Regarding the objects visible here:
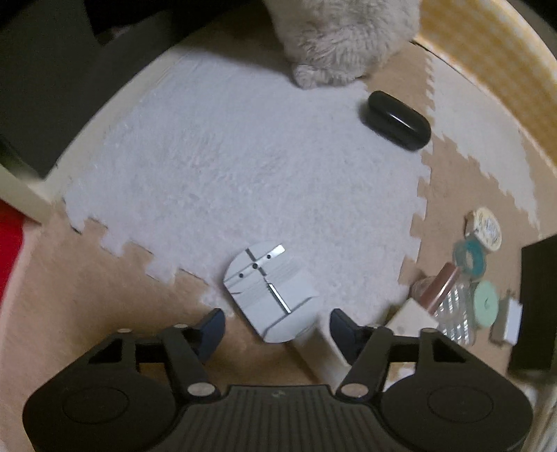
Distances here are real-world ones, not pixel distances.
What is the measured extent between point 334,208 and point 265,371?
0.138 m

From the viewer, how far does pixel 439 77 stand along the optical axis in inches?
12.14

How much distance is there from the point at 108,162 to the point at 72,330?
0.145 m

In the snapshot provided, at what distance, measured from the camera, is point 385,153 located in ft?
0.762

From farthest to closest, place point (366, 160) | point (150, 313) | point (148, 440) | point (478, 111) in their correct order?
point (478, 111), point (366, 160), point (150, 313), point (148, 440)

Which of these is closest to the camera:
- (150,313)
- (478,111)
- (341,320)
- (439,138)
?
(341,320)

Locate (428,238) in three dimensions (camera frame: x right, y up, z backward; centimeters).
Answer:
(14.3, 1.4, -21.9)

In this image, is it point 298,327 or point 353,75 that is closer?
point 298,327

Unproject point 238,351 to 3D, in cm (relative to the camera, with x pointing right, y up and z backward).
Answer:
(-2.7, -6.8, -17.1)

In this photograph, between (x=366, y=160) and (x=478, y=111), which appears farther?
(x=478, y=111)

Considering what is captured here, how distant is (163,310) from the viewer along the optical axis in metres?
0.169

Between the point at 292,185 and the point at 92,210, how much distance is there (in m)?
0.169

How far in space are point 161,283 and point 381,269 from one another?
171mm

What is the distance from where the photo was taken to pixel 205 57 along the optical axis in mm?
225

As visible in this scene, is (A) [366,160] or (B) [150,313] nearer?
(B) [150,313]

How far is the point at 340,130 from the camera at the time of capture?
0.748 ft

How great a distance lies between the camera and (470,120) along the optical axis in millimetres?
293

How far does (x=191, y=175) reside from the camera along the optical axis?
0.193 metres

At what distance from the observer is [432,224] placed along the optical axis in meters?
0.224

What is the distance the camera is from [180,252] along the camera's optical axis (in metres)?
0.179

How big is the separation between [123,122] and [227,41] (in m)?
0.167

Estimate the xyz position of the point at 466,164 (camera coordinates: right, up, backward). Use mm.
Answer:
(247, 116, -260)

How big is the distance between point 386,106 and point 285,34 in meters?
0.124
